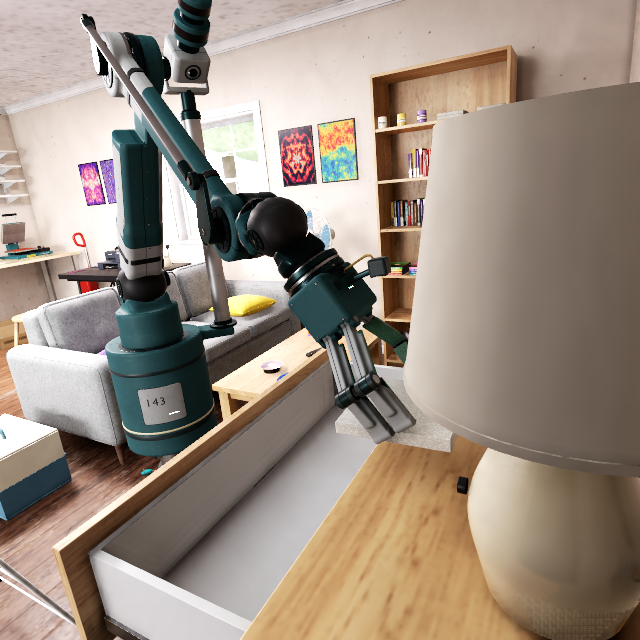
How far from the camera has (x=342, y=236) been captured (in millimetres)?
3484

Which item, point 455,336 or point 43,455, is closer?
point 455,336

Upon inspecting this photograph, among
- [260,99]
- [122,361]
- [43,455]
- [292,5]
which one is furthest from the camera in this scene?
[260,99]

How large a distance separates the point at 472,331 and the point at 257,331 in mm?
3037

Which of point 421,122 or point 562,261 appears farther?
point 421,122

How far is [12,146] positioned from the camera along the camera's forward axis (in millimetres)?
5043

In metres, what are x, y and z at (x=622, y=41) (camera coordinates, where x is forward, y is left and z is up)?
(2.378, -1.601, 1.474)

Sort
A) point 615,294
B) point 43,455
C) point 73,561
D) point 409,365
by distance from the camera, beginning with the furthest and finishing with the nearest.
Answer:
point 43,455, point 73,561, point 409,365, point 615,294

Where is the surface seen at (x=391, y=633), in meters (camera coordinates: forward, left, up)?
(0.400, -0.064, -0.279)

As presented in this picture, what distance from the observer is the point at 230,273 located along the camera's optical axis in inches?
162.67

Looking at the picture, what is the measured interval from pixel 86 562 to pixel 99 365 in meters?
1.787

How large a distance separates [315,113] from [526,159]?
337.1 centimetres

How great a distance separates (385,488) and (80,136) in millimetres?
5119

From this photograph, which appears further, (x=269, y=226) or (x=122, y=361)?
(x=122, y=361)

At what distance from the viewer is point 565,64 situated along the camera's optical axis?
2520 millimetres

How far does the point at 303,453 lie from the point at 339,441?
3.55 inches

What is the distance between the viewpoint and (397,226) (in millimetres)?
3089

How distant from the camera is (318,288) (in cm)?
56.8

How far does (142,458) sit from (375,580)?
2.302 metres

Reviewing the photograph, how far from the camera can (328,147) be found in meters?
3.312

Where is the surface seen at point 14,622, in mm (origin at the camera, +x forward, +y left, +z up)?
(1541, 1048, -1038)

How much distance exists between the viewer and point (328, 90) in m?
3.200

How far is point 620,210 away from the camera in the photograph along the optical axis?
0.227 meters
